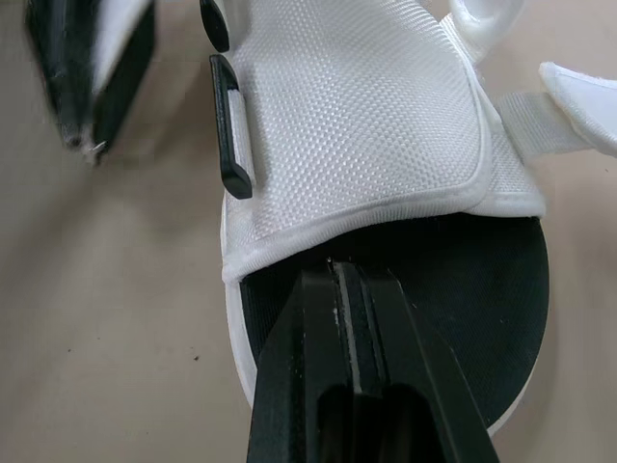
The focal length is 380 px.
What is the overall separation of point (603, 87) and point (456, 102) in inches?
1.92

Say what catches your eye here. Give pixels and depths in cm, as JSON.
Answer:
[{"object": "black sole", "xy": [464, 289], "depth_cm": 11.0}]

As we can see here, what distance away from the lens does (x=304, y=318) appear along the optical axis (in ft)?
0.219

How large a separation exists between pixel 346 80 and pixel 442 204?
0.140 feet

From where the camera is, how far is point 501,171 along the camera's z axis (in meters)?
0.118

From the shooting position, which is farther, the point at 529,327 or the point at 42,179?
the point at 42,179

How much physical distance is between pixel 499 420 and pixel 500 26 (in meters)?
0.130

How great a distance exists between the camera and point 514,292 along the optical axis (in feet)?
0.379

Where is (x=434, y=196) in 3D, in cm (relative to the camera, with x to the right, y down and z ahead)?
(3.1, -0.9, 9.4)

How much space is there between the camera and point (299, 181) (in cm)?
9.2

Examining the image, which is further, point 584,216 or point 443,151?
point 584,216

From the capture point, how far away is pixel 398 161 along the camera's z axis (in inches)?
3.72

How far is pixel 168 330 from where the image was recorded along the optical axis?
111 mm

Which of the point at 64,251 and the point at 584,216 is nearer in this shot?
the point at 64,251

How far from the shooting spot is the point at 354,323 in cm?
6.6

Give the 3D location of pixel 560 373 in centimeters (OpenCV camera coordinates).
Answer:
(7.7, 4.3, 11.4)

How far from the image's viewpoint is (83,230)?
4.99 inches

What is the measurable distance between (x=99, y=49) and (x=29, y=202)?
66mm
